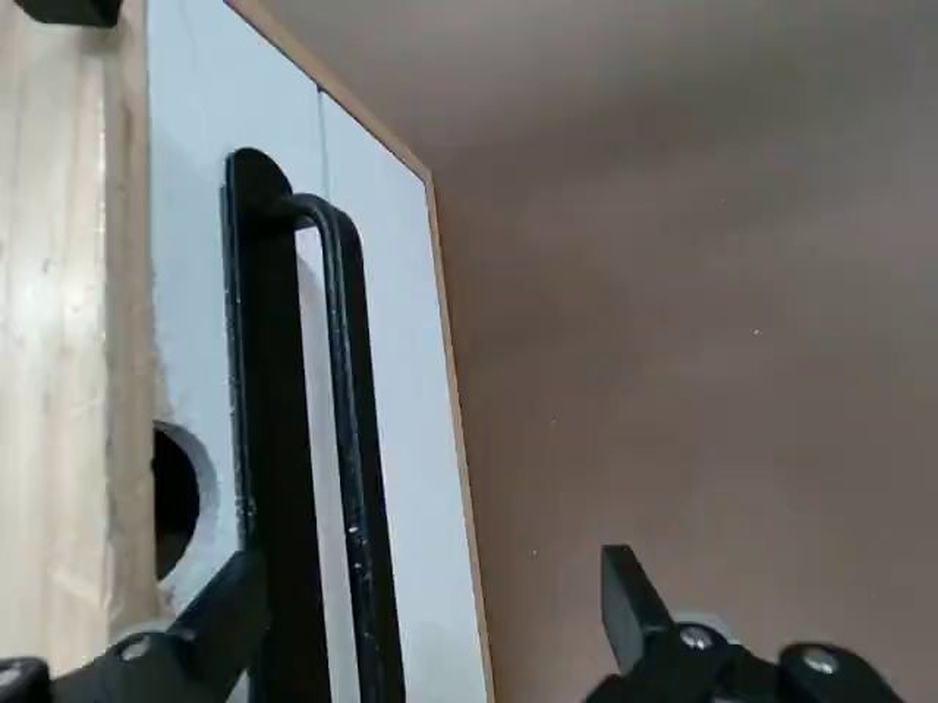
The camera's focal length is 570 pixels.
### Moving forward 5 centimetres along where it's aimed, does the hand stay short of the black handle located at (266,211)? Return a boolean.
false

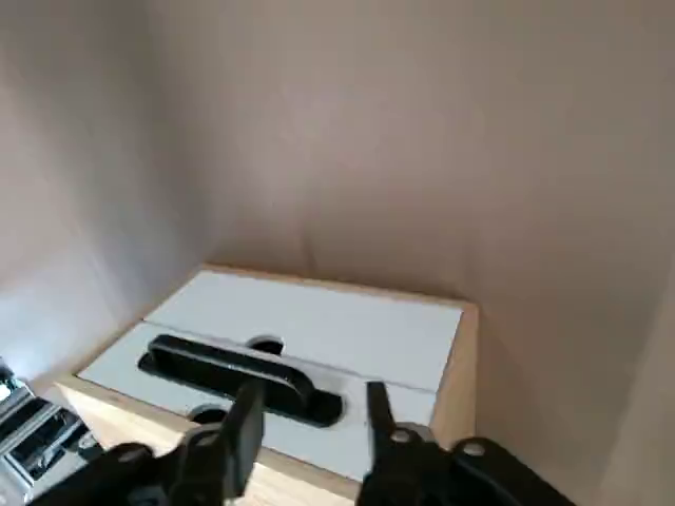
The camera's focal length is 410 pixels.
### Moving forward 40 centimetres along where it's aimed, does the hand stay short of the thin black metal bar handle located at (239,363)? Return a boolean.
false

